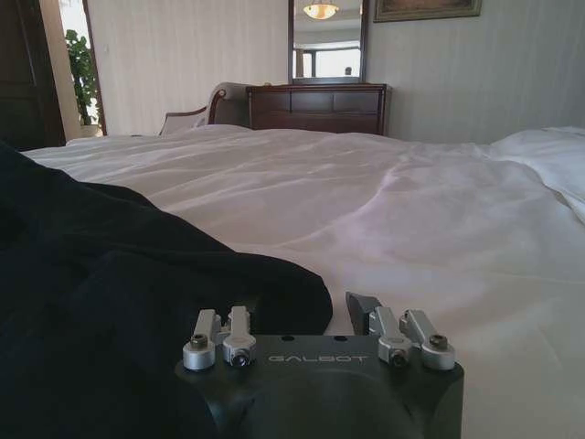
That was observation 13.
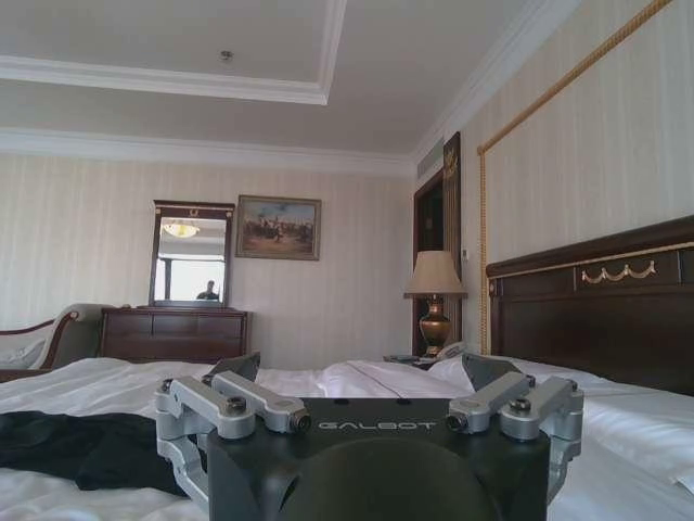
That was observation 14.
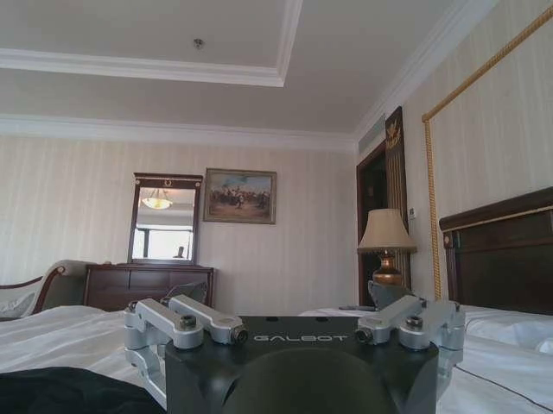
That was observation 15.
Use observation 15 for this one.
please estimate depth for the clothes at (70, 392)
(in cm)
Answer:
46.3 cm
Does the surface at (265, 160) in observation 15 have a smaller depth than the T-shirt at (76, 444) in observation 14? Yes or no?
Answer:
no
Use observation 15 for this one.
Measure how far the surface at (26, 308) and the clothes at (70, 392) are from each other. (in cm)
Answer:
295.0 cm
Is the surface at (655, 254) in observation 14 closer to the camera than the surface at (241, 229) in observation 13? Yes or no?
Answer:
no
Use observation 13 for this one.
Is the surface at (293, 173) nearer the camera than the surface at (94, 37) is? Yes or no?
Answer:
yes
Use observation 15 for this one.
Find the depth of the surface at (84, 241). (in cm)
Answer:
354.3 cm
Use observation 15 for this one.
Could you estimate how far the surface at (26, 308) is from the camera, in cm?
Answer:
276.6 cm
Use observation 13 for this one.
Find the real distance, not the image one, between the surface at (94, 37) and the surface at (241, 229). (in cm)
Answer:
461.5 cm
